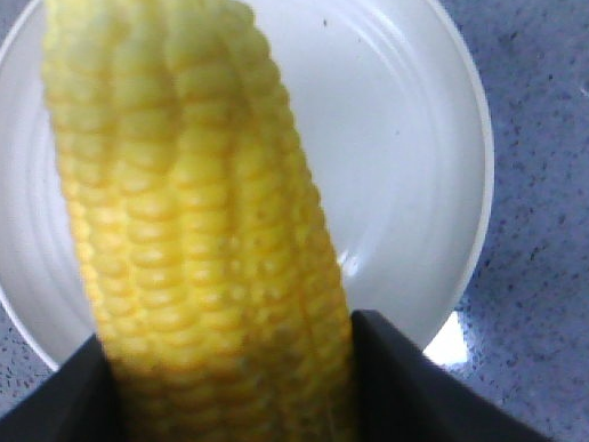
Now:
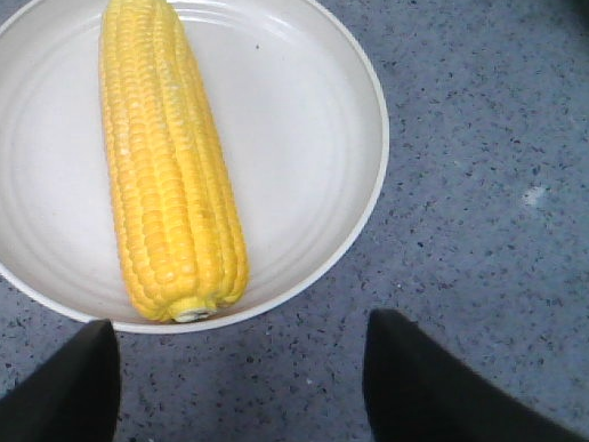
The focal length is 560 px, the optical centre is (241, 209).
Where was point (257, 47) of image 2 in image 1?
[324, 23]
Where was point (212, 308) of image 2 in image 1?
hidden
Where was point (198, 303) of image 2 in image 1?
hidden
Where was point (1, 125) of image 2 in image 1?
[27, 163]
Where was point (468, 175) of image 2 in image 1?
out of view
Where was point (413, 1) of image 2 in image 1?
out of view
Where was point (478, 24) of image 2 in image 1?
out of view
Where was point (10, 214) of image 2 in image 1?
[52, 271]
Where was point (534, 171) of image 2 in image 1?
out of view
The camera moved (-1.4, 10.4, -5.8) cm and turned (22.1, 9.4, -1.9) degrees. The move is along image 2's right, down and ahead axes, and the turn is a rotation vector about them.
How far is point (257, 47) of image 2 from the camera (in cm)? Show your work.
In image 1: (324, 23)
Lens distortion: small
Without the rotation = (324, 23) rotated by (-22.1, -9.4, 1.9) degrees = (231, 248)
Shift in y = 248 - 47 = 201 px
Pixels from centre = 248 - 209 = 39 px
Depth = (focal length * move down - pixels from centre * move ahead) / shift = (560 * 10.4 - 39 * (-5.8)) / 201 = (5824 - (-226.2)) / 201 = 6050.2 / 201 = 30.1 cm
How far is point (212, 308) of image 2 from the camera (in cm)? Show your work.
In image 1: hidden, so can't triangulate
Depth by eye ~ 20.7 cm
